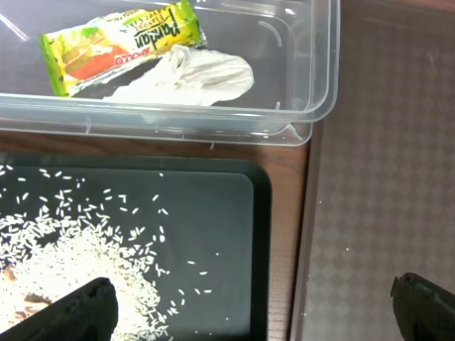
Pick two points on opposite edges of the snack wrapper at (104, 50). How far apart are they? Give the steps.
Actual span: about 13.3 cm
Endpoints: (47, 68), (198, 22)
Span in pixels = sqrt((198 - 47)^2 + (68 - 22)^2) = 158 px
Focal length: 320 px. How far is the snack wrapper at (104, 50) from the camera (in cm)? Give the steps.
Distance from the camera = focal length * actual span / span in pixels = 320 * 13.3 / 158 = 26.9 cm
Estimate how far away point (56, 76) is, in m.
0.267
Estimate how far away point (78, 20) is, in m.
0.290
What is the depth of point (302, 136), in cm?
30.8
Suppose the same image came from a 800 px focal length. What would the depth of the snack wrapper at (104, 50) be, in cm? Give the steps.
Distance from the camera = focal length * actual span / span in pixels = 800 * 13.3 / 158 = 67.3 cm
